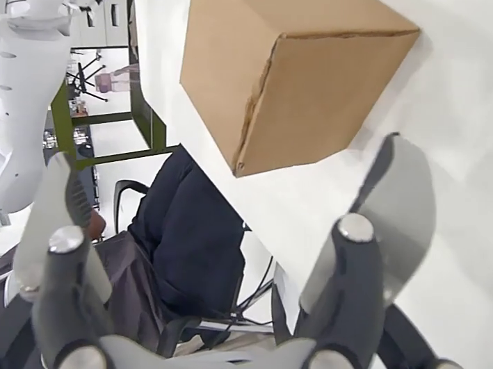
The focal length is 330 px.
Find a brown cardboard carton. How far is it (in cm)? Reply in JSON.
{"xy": [291, 55], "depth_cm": 12.6}
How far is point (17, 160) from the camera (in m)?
0.49
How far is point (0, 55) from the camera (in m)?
0.40
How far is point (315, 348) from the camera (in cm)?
6.0
